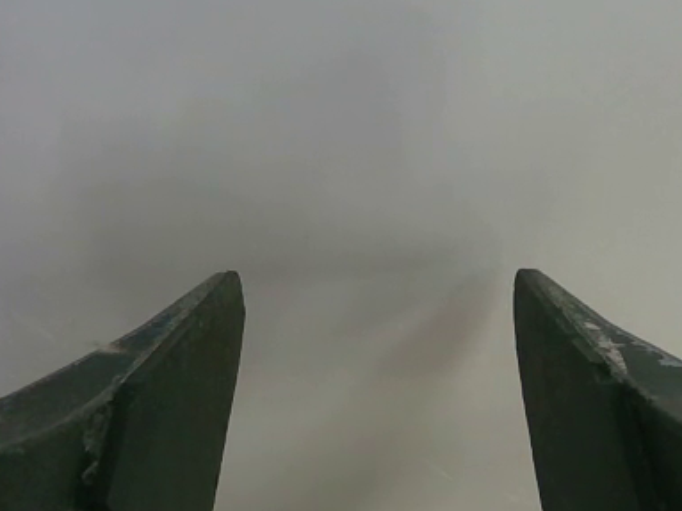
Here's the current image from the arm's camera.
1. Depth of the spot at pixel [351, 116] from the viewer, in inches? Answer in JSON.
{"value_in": 5.6}
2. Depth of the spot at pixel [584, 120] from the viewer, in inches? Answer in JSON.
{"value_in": 5.1}
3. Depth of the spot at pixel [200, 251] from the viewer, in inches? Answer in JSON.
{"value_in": 7.1}
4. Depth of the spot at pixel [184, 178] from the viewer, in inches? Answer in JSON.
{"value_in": 6.5}
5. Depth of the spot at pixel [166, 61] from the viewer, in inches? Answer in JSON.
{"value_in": 5.7}
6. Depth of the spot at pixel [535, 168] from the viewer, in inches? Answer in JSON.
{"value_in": 5.5}
